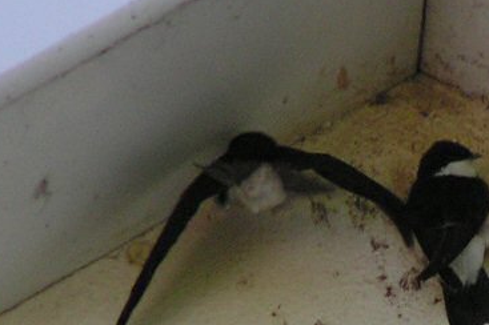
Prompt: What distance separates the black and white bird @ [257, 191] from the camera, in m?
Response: roughly 1.327 m

